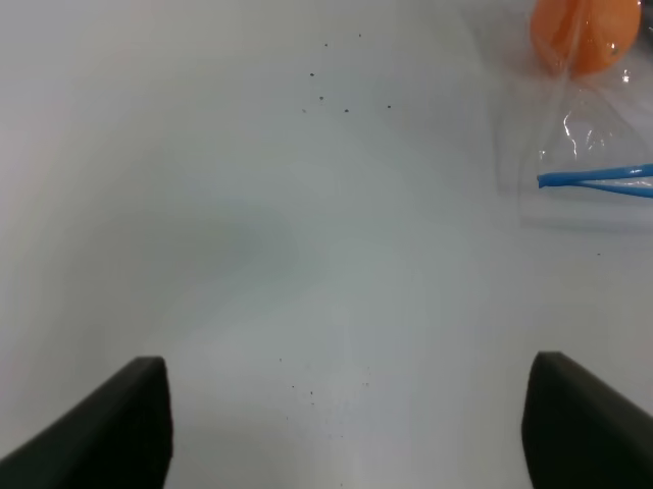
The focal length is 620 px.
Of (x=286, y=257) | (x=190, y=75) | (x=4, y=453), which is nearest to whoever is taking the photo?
(x=4, y=453)

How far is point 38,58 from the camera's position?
48.4 cm

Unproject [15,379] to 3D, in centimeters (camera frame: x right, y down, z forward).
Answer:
(-18.2, 7.6, 36.0)

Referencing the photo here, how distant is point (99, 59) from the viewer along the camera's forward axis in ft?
1.598

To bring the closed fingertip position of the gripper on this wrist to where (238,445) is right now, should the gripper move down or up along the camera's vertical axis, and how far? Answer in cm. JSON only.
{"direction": "down", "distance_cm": 8.1}

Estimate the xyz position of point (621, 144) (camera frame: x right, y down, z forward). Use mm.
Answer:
(220, -79, 475)

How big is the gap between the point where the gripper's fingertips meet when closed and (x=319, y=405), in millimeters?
247

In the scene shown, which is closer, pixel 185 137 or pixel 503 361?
pixel 503 361

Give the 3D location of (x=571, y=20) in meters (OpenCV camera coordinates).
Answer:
(0.196, -0.187, 0.512)

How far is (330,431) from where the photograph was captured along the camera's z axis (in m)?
0.356

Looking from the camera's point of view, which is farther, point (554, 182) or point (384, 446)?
point (554, 182)

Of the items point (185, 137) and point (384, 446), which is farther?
point (185, 137)

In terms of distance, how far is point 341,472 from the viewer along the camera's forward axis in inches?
13.57

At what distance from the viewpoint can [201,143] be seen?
45.3cm

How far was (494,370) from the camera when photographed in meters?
0.380

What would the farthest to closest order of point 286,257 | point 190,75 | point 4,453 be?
1. point 190,75
2. point 286,257
3. point 4,453

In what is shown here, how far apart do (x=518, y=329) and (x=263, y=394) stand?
0.165 metres

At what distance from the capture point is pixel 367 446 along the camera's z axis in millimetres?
353

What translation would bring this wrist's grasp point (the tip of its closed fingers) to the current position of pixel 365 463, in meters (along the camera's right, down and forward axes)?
(0.015, 0.090, 0.224)

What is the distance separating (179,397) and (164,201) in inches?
5.46

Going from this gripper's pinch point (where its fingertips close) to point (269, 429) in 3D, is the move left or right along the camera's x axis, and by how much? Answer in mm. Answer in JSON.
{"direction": "left", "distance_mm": 39}

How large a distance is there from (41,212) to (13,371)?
0.360 feet

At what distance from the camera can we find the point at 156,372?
0.377 feet

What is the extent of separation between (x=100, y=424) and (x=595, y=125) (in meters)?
0.472

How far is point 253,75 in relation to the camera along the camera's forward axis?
48.8cm

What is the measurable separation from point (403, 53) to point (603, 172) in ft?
0.598

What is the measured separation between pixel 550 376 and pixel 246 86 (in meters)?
0.414
